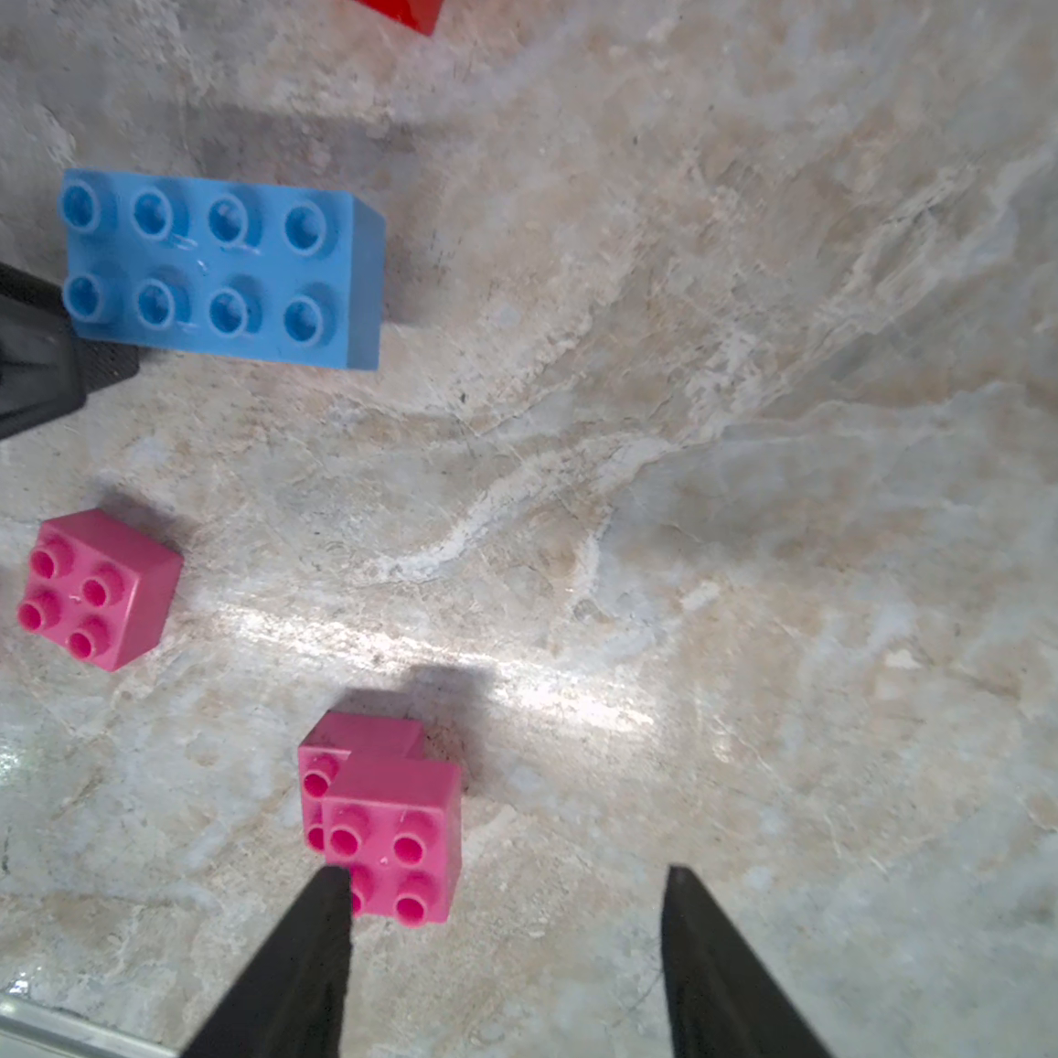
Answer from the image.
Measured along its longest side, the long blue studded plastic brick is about seven centimetres.
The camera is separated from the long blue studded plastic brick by thirteen centimetres.
